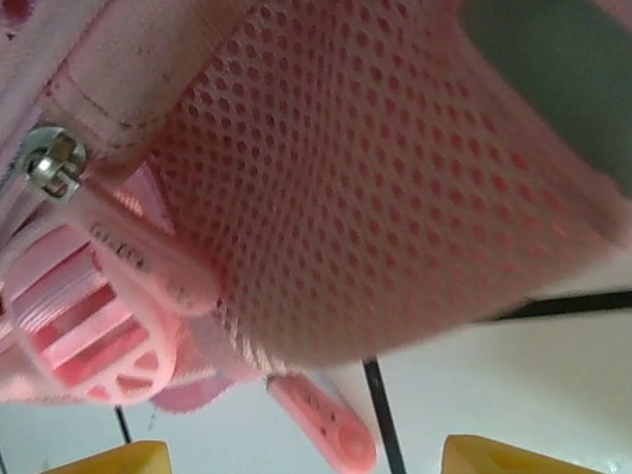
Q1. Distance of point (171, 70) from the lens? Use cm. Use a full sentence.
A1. In camera coordinates, point (171, 70) has a depth of 8.1 centimeters.

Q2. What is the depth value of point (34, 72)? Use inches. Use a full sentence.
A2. Point (34, 72) appears at a camera distance of 3.2 inches.

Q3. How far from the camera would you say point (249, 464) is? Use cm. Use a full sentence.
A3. Point (249, 464) appears at a camera distance of 15.1 centimeters.

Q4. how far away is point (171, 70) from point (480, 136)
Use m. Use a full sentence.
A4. Going straight from point (480, 136) to point (171, 70) covers 0.045 meters.

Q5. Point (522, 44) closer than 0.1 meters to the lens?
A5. yes

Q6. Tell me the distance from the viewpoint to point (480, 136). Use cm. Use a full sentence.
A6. Measured from the camera, point (480, 136) is 6.4 centimeters away.

